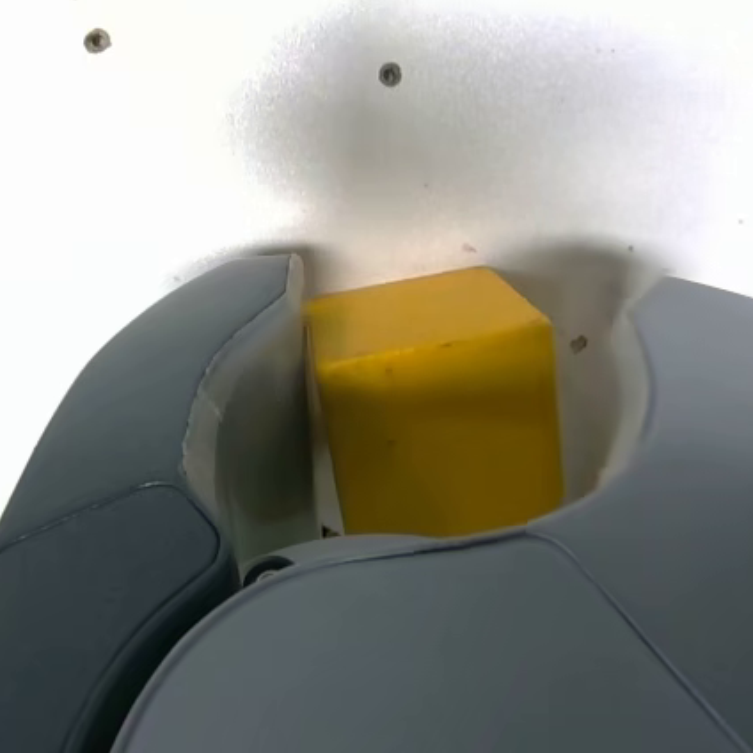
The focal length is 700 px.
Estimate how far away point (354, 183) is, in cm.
14.3
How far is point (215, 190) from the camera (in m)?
0.143
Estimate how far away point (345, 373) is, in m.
0.110
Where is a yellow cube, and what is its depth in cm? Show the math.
Pixel: (435, 366)
Edges: (326, 426), (555, 385)
Size in pixels = √((555 - 326)² + (426 - 385)²) = 233 px
Actual size ≈ 3.8 cm
Distance = focal length × actual size / size in pixels = 700 × 3.8 / 233 = 11.4 cm
